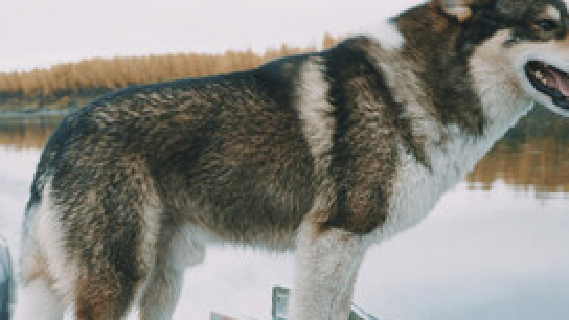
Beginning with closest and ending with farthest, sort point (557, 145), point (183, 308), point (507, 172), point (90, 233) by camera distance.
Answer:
point (90, 233)
point (183, 308)
point (507, 172)
point (557, 145)

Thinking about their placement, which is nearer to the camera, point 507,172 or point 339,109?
point 339,109

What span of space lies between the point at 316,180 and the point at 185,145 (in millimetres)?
556

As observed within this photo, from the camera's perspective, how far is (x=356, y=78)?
3.11 metres

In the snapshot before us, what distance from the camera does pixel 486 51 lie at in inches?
123

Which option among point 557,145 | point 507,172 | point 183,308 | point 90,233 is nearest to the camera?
point 90,233

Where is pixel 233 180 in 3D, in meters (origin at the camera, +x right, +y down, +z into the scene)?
(-0.21, 0.09, 3.01)

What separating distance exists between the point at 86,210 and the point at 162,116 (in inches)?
19.4

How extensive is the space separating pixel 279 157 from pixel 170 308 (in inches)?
33.6

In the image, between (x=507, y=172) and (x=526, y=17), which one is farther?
(x=507, y=172)

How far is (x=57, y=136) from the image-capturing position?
2.96m

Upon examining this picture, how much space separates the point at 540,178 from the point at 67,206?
16635 mm

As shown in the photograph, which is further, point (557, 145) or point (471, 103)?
point (557, 145)

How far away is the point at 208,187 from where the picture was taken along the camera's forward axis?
9.82 feet

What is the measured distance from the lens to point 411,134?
10.0ft

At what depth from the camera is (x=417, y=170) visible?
3.03 m

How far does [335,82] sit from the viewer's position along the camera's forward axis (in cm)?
311

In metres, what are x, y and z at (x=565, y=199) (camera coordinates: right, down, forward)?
(5.75, 0.88, 16.27)

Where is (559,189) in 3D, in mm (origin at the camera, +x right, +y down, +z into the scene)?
(5969, 702, 17269)

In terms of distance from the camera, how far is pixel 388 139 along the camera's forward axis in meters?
3.02

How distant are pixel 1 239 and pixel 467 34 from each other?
211 cm

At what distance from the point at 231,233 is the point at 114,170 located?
610mm

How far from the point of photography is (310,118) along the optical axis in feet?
10.1
